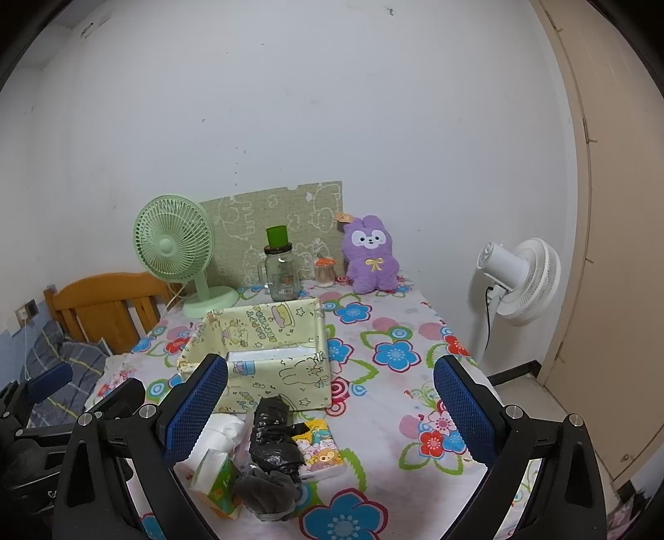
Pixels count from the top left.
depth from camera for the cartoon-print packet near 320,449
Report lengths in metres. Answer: Looks like 0.233 metres.
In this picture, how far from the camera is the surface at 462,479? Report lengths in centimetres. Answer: 18.4 centimetres, roughly.
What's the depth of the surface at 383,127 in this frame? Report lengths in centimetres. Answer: Around 61.9 centimetres.
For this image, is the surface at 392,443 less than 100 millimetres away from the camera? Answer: no
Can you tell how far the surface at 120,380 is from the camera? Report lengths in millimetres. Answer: Its depth is about 359 millimetres.
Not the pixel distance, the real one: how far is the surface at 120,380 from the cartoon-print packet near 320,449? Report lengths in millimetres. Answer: Somewhere around 430 millimetres.
